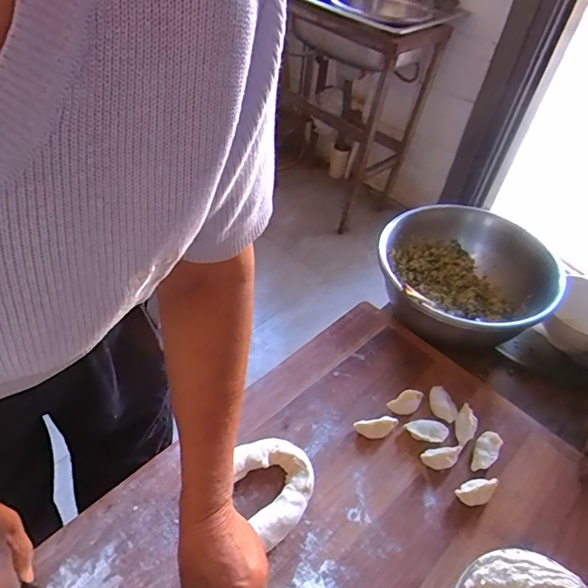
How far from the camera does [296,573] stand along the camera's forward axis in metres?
0.470

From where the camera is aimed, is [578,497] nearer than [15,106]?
No

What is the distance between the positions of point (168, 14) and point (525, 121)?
5.290 ft

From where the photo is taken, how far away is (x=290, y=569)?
473 millimetres

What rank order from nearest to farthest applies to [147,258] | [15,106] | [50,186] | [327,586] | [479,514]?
[15,106] → [50,186] → [147,258] → [327,586] → [479,514]

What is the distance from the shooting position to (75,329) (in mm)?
248

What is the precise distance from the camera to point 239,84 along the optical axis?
21.5cm

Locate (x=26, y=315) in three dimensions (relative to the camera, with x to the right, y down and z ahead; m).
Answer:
(-0.130, 0.010, 0.228)

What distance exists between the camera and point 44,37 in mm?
171

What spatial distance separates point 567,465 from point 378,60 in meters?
1.402

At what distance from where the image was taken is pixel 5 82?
6.68 inches

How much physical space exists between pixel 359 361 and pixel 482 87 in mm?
1420

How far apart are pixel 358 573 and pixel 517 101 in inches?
61.93

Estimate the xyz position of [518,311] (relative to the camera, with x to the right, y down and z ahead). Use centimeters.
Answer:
(36.4, 2.8, 75.8)

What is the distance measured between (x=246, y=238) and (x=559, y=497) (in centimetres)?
48.7

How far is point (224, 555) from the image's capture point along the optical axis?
1.280 ft

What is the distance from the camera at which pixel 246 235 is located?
0.346 meters

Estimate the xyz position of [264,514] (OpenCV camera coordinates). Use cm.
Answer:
(-3.0, 22.7, 48.1)

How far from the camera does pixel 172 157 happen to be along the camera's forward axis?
8.70 inches

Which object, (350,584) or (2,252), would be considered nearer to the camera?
(2,252)

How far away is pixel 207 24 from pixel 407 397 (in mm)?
508

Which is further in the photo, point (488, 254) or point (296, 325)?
point (296, 325)

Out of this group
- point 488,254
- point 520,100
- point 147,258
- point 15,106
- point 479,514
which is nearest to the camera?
point 15,106
